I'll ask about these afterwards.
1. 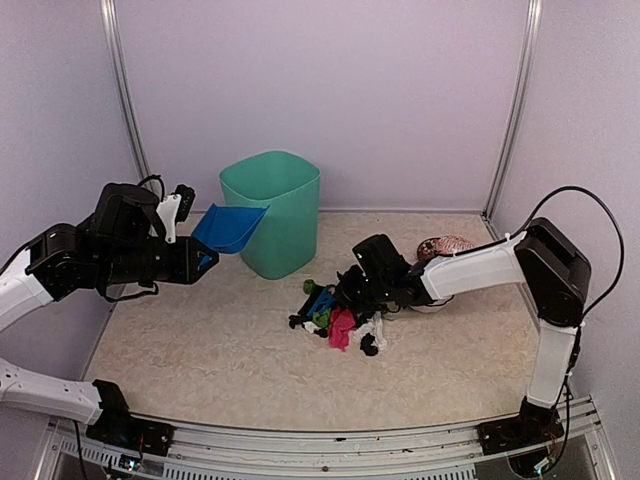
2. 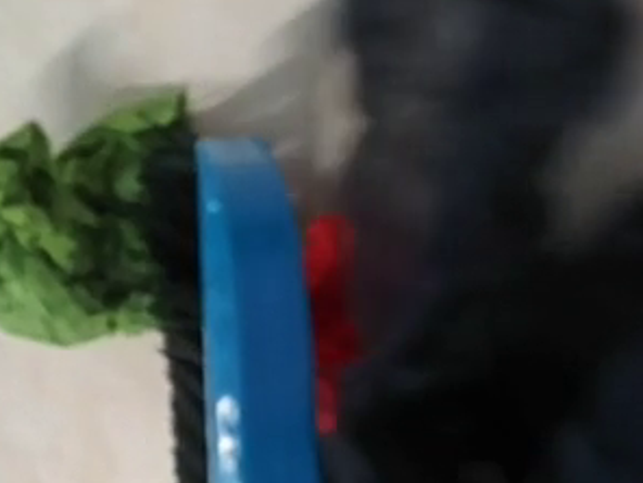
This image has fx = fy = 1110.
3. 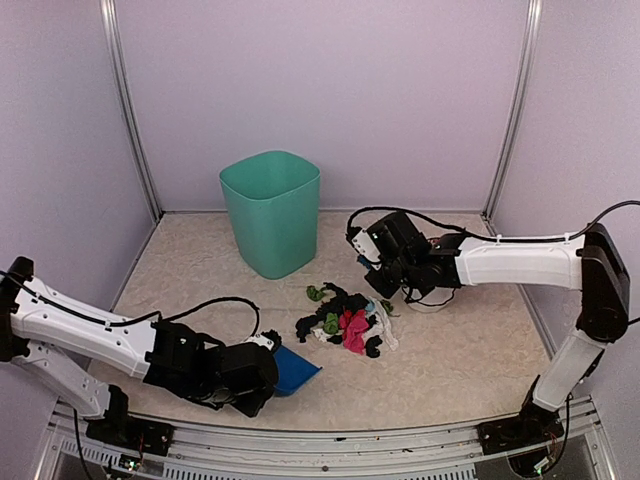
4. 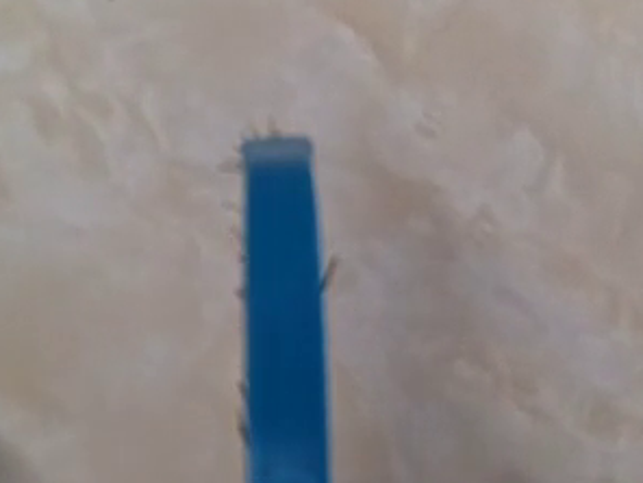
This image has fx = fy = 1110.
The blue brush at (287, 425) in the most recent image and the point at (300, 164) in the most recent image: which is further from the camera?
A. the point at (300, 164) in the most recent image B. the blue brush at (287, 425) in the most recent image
A. the point at (300, 164) in the most recent image
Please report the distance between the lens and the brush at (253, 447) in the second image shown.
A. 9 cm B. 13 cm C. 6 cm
A. 9 cm
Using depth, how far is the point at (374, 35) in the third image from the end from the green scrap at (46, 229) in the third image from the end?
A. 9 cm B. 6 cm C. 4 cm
B. 6 cm
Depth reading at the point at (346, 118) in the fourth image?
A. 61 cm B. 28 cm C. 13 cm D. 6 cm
B. 28 cm
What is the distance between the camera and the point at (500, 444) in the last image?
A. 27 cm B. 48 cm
A. 27 cm
